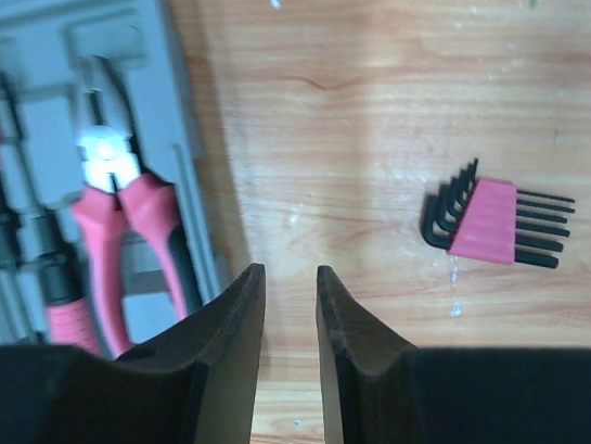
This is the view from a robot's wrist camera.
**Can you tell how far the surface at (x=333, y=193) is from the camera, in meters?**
Around 0.19 m

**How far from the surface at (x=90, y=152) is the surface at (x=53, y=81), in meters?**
Around 0.04 m

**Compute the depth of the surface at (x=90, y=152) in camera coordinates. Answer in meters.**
Around 0.18 m

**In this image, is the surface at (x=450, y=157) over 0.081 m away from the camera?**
Yes

